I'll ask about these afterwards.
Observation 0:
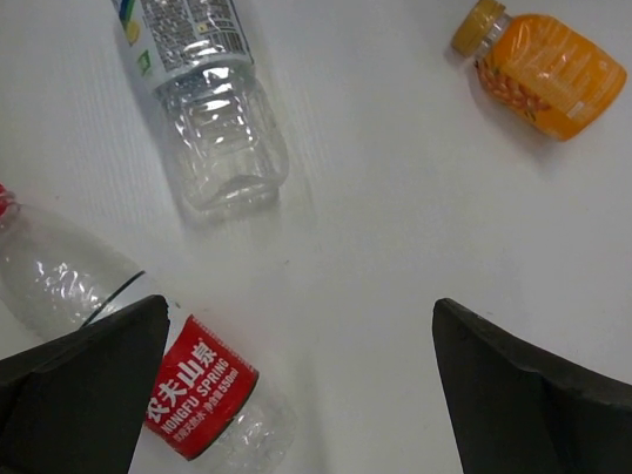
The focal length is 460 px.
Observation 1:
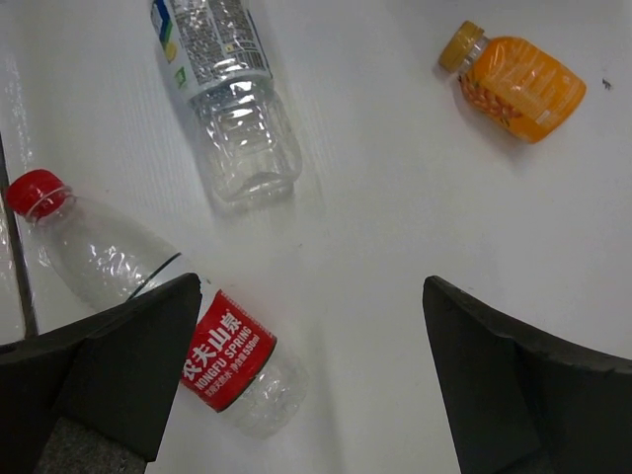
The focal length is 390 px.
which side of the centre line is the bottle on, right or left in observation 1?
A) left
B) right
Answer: B
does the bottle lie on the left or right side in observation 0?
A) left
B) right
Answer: B
